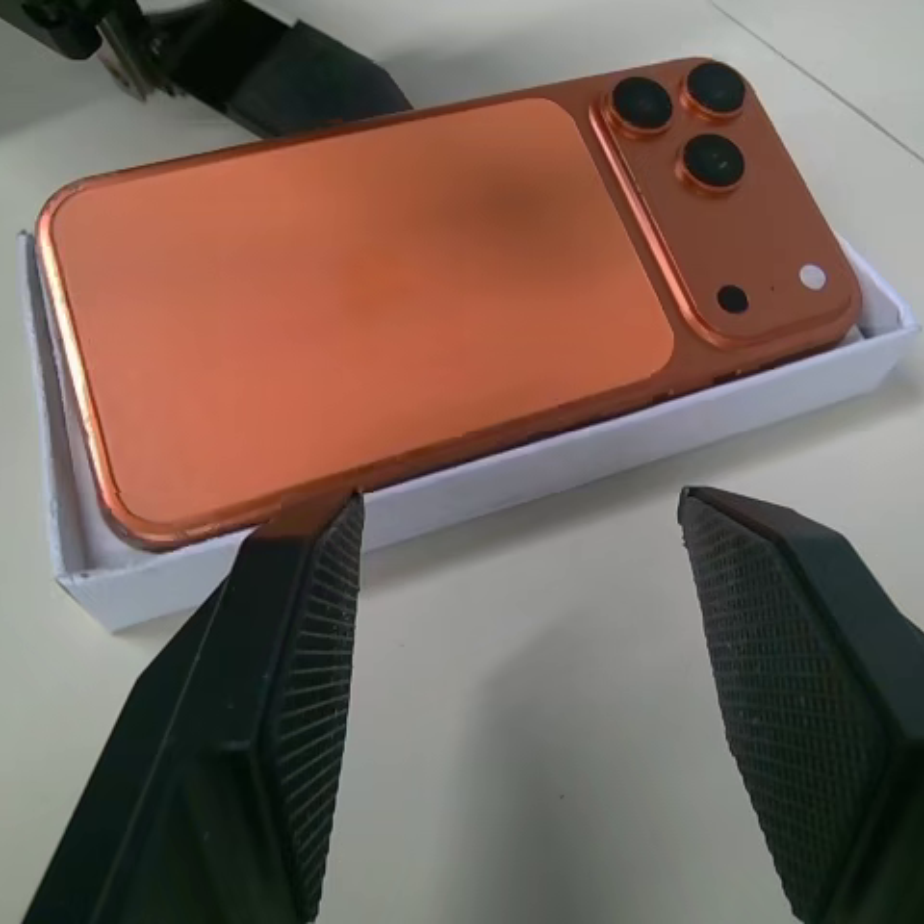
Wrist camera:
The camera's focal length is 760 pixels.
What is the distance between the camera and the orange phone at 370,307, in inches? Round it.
6
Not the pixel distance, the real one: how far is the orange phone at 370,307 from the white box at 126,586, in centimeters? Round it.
7
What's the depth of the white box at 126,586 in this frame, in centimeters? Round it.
13
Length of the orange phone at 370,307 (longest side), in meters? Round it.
0.16
